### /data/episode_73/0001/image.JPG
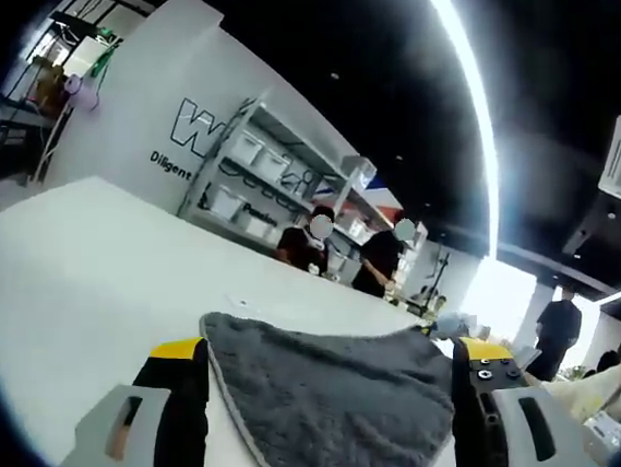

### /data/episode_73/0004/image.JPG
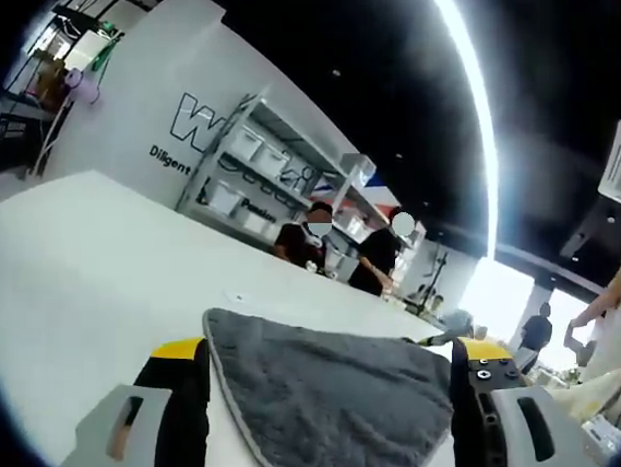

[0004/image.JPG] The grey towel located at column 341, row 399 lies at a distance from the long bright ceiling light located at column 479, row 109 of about 7.5 feet.
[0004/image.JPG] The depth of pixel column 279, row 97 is 8.3 feet.
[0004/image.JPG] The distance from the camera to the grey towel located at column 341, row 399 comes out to 0.7 feet.
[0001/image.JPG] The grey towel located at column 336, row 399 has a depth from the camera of 0.7 feet.
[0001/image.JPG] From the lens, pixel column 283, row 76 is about 8.1 feet away.
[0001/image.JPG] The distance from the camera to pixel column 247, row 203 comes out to 9.1 feet.
